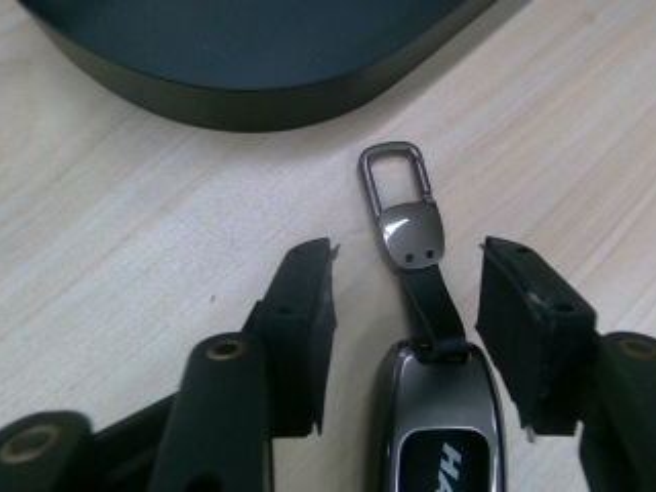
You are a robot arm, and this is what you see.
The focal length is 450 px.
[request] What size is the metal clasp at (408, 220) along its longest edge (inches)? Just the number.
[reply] 1.7
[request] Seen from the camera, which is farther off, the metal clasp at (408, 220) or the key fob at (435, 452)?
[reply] metal clasp
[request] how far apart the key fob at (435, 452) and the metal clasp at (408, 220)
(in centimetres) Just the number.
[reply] 6.8
